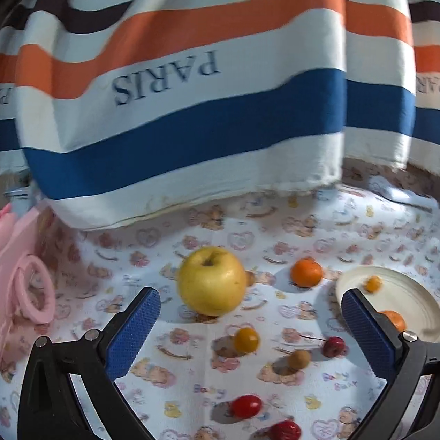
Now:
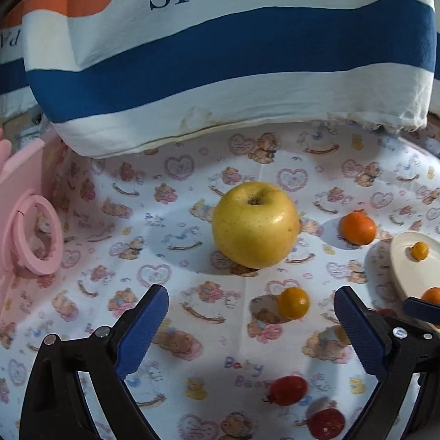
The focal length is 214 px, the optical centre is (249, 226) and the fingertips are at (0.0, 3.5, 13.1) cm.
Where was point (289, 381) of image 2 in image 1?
[246, 400]
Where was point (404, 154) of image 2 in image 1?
[340, 201]
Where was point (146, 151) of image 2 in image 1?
[121, 226]
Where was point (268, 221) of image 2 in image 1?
[217, 278]
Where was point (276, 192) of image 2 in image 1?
[223, 255]
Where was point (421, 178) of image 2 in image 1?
[361, 218]
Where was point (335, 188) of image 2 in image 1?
[279, 242]
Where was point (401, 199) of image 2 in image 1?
[345, 241]
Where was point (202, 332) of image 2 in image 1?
[174, 366]
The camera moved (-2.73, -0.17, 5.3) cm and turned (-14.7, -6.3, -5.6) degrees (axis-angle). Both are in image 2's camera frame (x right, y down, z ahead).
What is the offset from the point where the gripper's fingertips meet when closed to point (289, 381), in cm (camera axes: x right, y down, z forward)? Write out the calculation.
Same point in image 1: (246, 400)
Lens distortion: too large to triangulate
Estimated depth ≈ 12.0 cm
Right of the camera ≈ 2.8 cm
Down from the camera ≈ 10.8 cm
Offset = (right, down, depth) − fingertips = (2.8, 10.8, 12.0) − (0.0, 3.5, 13.1) = (2.8, 7.3, -1.1) cm
Would closing now pinch that exact spot? no
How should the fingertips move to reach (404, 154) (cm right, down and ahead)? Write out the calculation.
Same point in image 1: (340, 201)
Lens distortion: too large to triangulate
Estimated depth ≈ 20.6 cm
Right of the camera ≈ 19.6 cm
Down from the camera ≈ -9.1 cm
Offset = (right, down, depth) − fingertips = (19.6, -9.1, 20.6) − (0.0, 3.5, 13.1) = (19.6, -12.6, 7.5) cm
Would closing now pinch that exact spot? no
